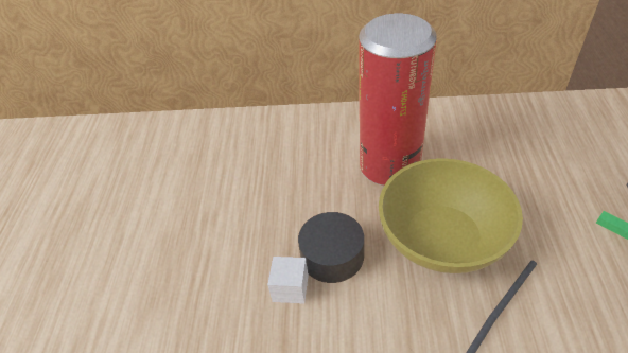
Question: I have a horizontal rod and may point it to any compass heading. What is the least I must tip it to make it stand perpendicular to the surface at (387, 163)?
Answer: Approx. 0°

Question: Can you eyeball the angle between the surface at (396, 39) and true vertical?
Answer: Approx. 90°

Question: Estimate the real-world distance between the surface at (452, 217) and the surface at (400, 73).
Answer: Approx. 12.6 cm

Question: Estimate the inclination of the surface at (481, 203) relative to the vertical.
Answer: Approx. 43°

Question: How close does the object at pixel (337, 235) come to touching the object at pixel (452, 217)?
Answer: Approx. 1.4 cm

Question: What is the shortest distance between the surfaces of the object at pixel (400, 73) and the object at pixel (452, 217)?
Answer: Approx. 0.7 cm

